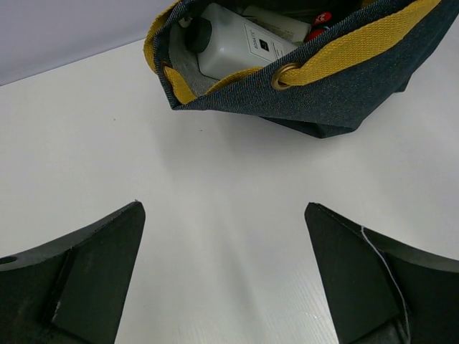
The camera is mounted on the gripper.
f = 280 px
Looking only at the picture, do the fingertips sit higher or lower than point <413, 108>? Lower
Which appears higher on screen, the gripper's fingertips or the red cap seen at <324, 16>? The red cap seen at <324, 16>
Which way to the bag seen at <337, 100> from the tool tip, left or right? Right
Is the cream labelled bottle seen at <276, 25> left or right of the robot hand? Right
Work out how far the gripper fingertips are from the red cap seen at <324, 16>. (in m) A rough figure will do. 0.38 m
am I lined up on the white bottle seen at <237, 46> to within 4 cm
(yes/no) Yes
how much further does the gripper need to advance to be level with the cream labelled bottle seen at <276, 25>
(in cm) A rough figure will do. 40 cm
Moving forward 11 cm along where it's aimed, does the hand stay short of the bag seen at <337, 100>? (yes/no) Yes
